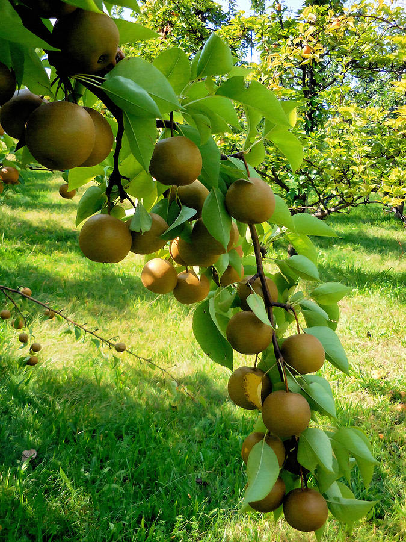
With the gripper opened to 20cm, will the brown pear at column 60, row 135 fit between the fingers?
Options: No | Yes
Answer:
Yes
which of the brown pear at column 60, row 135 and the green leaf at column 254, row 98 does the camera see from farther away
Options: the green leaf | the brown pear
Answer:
the green leaf
